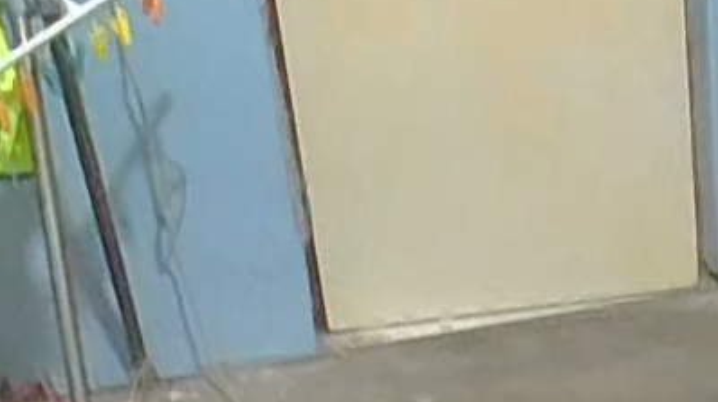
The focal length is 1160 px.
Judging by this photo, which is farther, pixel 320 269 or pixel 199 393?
pixel 320 269

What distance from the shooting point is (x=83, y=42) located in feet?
5.98

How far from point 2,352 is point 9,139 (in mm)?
441

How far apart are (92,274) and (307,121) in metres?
0.48

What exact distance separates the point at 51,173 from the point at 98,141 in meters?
0.32

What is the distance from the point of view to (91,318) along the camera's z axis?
219.9cm

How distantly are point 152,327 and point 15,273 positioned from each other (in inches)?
22.14

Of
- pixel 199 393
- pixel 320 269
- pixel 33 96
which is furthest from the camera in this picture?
pixel 320 269

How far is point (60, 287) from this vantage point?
1.92 meters

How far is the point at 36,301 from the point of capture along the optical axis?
76.31 inches

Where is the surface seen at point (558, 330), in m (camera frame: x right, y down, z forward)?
(0.363, 0.236, 2.091)

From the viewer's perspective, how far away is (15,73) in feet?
5.62

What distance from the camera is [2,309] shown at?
195.8cm

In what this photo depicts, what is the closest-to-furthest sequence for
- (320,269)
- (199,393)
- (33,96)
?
(33,96)
(199,393)
(320,269)

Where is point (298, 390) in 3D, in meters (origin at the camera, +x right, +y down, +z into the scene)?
(-0.110, 0.349, 2.142)

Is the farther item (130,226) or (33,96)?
(130,226)

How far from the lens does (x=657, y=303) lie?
7.058 ft

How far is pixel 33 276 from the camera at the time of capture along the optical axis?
190.8 centimetres

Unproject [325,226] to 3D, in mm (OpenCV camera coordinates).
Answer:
(-70, 55, 2490)

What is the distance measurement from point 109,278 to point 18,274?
0.28 m

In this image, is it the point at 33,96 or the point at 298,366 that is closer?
the point at 33,96

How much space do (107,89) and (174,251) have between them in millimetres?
424

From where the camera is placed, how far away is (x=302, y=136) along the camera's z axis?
229.7 cm
